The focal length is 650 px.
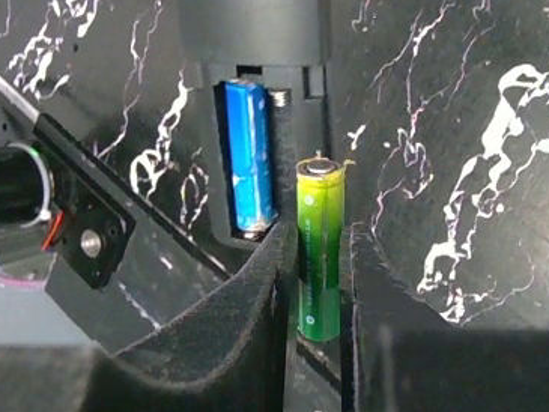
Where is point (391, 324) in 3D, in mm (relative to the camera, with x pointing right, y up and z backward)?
(15, -15, -84)

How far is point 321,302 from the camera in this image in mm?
153

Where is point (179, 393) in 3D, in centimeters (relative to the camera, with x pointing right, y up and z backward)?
(-0.6, -1.3, -4.7)

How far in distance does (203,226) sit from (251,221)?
0.273 m

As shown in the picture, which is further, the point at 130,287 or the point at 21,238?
the point at 21,238

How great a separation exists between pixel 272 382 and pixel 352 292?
0.018 meters

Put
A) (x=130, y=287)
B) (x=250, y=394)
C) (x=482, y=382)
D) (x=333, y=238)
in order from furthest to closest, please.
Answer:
(x=130, y=287) → (x=333, y=238) → (x=250, y=394) → (x=482, y=382)

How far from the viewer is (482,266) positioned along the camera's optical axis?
0.341 m

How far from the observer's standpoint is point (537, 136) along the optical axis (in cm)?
31.2

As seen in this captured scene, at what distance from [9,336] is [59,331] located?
2.71 inches

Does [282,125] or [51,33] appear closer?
[282,125]

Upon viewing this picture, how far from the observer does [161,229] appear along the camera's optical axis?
0.476m

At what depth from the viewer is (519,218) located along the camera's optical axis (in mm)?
325

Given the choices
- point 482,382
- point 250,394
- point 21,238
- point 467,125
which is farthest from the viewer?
point 21,238

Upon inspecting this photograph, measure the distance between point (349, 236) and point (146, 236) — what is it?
371mm

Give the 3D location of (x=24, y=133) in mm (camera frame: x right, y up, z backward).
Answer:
(-195, 59, -540)

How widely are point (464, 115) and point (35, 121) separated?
352 millimetres

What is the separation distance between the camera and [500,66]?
31.7 cm

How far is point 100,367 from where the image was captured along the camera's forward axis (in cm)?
4.2

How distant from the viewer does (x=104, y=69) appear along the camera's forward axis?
48.1 cm

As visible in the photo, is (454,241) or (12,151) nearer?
(454,241)

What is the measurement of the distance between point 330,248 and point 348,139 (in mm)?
235

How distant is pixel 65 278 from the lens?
1.787 feet
